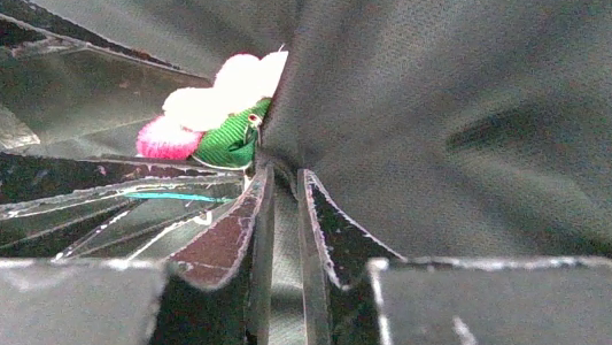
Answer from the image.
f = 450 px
The left/right displacement of the pink pompom located at x=162, y=138 relative to the tool tip is 3.8 cm left.
